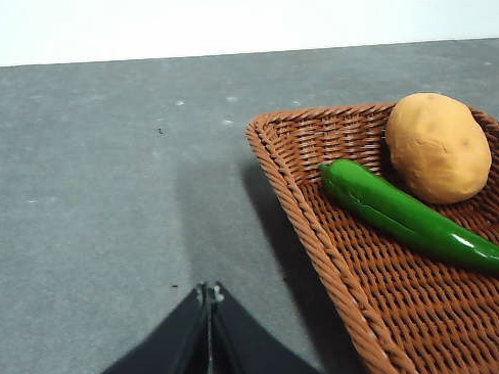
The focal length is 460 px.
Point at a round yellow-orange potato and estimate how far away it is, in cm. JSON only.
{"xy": [437, 141], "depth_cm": 33.2}
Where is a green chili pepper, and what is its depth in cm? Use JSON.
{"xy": [389, 208], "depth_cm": 31.4}
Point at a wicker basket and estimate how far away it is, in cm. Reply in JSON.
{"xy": [427, 321], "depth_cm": 26.0}
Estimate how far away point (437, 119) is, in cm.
33.9
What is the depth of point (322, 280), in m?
0.220
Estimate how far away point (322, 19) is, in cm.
74.3
